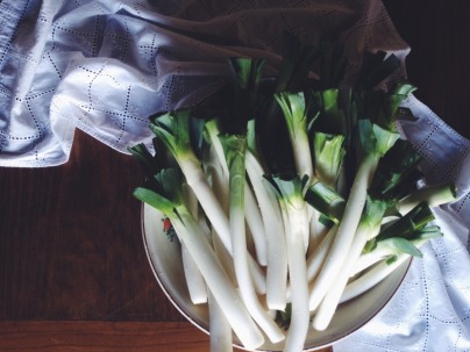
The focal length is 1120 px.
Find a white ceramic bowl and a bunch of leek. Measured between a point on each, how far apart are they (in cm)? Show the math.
White ceramic bowl: at (198, 314), depth ~ 128.6 cm
Bunch of leek: at (289, 194), depth ~ 121.0 cm
Offset across the image ~ 17.1 cm
Depth offset = 128.6 - 121.0 = 7.6 cm
Total distance = sqrt(offset across the image**2 + depth offset**2) = sqrt(17.1**2 + 7.6**2) = 18.7 cm
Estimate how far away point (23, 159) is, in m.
1.386
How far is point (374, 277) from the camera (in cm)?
129.9
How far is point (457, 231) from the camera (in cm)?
141.4
